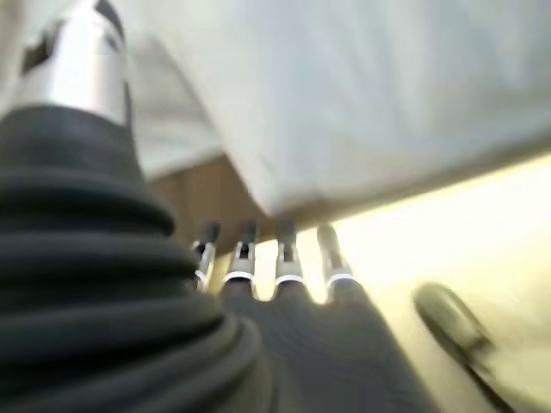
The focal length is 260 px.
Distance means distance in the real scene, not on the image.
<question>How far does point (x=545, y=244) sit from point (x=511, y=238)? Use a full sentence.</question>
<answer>A string stretched from point (x=511, y=238) to point (x=545, y=244) would measure 0.033 m.</answer>
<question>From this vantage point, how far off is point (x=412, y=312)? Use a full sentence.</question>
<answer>The camera is separated from point (x=412, y=312) by 0.350 m.</answer>
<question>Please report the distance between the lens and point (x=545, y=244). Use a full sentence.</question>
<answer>In this image, the depth of point (x=545, y=244) is roughly 0.306 m.</answer>
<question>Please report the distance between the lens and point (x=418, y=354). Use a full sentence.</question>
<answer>Point (x=418, y=354) lies at roughly 0.334 m from the camera.</answer>
